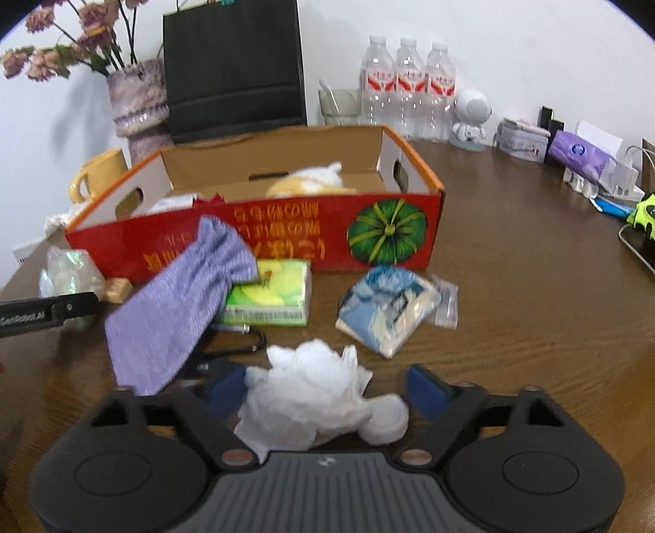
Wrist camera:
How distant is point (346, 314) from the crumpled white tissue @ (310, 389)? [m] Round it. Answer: About 0.07 meters, straight-line.
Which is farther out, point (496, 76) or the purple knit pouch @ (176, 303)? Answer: Point (496, 76), it's more distant.
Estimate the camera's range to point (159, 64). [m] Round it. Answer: 0.40 meters.
